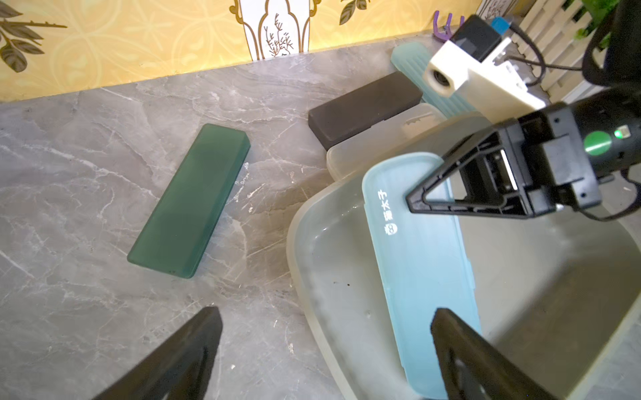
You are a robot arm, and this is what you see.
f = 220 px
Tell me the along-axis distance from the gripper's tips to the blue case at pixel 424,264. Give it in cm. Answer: Around 9.1 cm
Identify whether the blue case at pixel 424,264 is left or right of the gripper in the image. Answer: Right
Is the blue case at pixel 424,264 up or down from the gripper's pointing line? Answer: Down
